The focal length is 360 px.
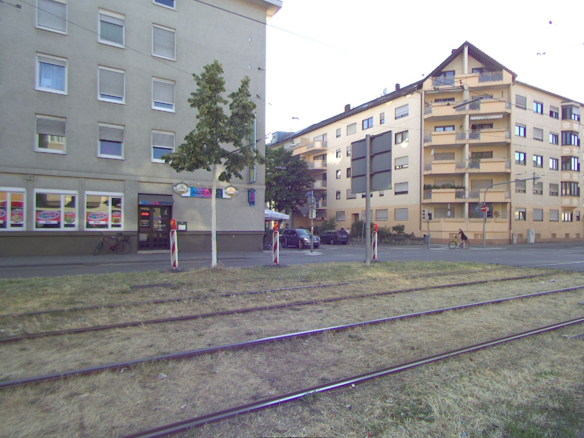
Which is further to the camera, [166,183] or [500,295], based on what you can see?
[166,183]

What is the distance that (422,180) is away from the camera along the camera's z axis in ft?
125

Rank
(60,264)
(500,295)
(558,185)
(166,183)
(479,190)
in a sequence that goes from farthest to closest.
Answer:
(558,185)
(479,190)
(166,183)
(60,264)
(500,295)

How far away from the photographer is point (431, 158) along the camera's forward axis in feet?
117

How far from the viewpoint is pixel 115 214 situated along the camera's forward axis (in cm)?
1831

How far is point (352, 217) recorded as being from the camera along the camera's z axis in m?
47.7

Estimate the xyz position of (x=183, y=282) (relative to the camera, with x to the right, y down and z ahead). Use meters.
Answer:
(-2.49, 1.39, 8.24)

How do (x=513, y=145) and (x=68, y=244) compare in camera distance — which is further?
(x=513, y=145)

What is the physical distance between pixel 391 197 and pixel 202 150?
34557mm

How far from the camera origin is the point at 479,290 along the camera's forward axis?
7748mm

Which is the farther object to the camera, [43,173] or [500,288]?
[43,173]

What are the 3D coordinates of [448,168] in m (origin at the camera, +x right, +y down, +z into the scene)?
(15.49, -4.82, 35.36)

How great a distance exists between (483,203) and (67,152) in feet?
97.6

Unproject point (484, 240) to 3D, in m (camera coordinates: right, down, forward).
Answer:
(18.58, 1.98, 34.53)

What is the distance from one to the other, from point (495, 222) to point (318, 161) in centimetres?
2462

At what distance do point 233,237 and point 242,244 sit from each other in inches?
27.6

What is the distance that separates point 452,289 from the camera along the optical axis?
7869 millimetres

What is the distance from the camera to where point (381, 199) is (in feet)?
139

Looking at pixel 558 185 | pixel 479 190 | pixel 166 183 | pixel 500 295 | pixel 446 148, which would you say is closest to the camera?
pixel 500 295

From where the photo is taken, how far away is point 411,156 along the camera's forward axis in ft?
127

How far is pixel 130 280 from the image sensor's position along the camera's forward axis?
8.19m

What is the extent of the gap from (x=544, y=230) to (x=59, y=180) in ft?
147

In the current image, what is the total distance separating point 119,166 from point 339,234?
2277cm
